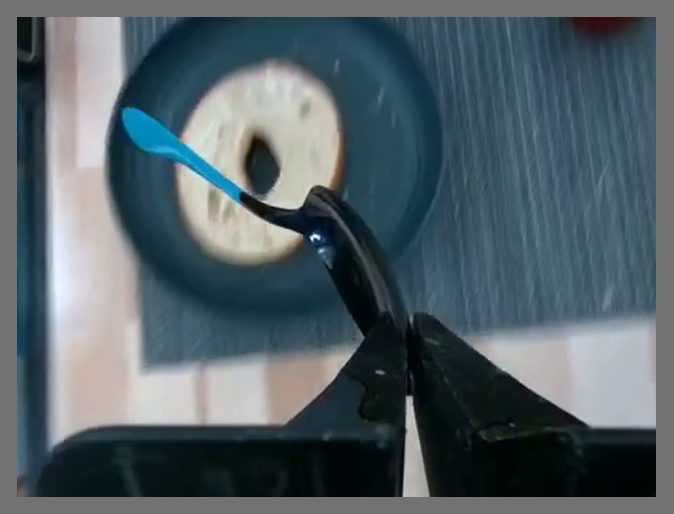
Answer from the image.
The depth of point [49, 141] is 0.317 meters.
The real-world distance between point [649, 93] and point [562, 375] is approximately 0.165 meters.
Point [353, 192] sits 0.265 meters from the camera.
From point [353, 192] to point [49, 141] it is 0.211 meters.
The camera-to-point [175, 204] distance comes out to 0.274 meters.
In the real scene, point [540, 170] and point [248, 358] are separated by 0.201 meters, point to point.
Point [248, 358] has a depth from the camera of 0.278 meters.
